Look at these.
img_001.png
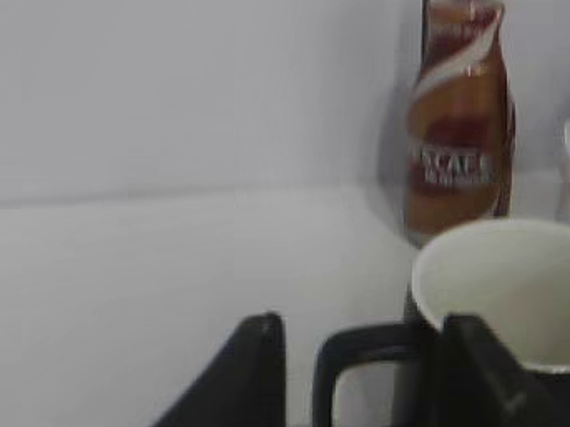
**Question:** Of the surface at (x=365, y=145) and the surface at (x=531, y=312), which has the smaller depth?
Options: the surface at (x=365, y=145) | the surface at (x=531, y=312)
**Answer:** the surface at (x=531, y=312)

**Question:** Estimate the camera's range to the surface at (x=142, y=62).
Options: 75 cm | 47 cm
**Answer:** 47 cm

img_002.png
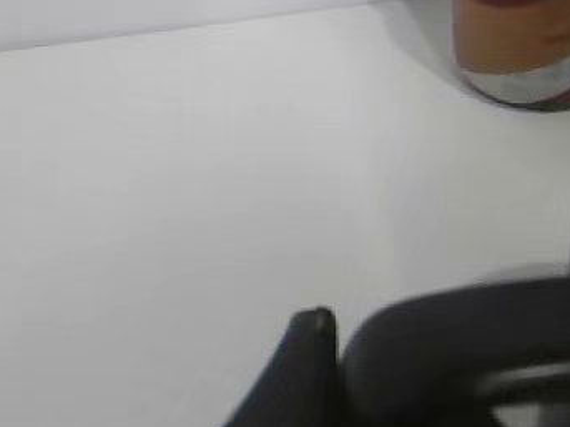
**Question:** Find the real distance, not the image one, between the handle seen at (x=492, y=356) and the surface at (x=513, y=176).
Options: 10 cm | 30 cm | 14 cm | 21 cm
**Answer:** 14 cm

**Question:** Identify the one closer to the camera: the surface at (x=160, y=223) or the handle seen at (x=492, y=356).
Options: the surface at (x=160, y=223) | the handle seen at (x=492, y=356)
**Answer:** the handle seen at (x=492, y=356)

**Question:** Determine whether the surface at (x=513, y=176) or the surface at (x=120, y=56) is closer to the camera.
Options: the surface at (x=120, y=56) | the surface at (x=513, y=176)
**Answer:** the surface at (x=513, y=176)

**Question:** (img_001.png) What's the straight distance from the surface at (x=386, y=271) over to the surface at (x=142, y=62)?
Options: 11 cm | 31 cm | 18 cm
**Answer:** 18 cm

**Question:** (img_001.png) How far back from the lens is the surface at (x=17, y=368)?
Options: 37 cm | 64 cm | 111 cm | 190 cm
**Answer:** 37 cm

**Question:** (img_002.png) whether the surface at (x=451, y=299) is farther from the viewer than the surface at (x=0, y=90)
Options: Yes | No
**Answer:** No

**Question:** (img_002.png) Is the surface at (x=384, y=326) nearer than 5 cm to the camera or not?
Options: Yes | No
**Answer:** No

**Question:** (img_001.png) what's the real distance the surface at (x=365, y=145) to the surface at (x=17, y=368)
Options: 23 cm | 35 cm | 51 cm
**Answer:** 23 cm

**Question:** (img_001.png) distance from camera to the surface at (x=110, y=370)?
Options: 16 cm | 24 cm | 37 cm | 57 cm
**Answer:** 37 cm

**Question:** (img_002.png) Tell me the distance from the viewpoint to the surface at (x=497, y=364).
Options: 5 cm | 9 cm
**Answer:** 9 cm

